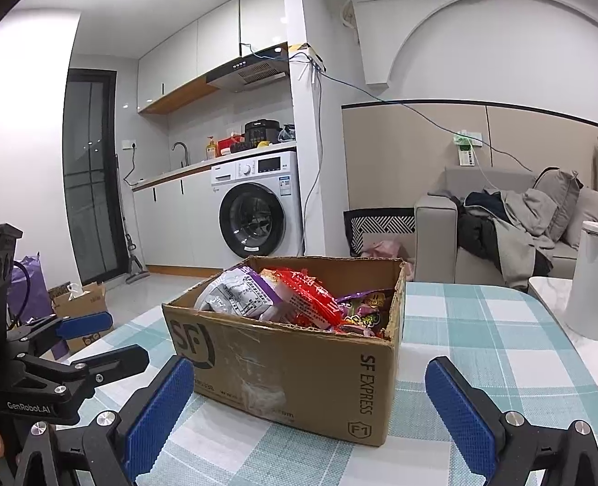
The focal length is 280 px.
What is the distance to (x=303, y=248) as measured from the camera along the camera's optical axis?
181.5 cm

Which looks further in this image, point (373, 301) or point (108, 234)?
point (108, 234)

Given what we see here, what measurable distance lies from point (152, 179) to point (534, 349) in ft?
9.22

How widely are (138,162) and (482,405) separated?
10.202 ft

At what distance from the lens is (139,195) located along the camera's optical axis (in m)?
2.46

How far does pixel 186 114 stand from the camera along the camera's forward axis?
2573mm

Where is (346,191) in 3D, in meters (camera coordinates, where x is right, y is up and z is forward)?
(0.367, 0.408, 2.165)

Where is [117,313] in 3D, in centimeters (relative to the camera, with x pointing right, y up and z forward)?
(-134.7, -46.7, 171.0)

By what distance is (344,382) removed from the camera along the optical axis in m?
0.17

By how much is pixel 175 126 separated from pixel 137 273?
1606 mm

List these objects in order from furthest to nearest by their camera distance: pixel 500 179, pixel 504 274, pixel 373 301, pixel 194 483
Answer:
1. pixel 500 179
2. pixel 504 274
3. pixel 373 301
4. pixel 194 483

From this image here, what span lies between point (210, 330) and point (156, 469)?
0.450ft

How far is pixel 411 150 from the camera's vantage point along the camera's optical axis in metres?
2.28

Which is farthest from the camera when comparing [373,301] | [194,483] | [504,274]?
[504,274]

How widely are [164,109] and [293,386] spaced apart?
10.275ft

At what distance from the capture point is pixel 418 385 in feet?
0.79

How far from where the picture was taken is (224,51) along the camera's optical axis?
6.486ft

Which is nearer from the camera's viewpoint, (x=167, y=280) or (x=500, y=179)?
(x=500, y=179)

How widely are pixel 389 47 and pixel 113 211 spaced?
322.1 centimetres

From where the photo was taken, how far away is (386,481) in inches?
5.50

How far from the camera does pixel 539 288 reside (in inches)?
23.84

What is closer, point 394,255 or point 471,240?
point 471,240

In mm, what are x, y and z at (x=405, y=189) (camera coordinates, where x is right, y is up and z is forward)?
(951, 507, 2392)
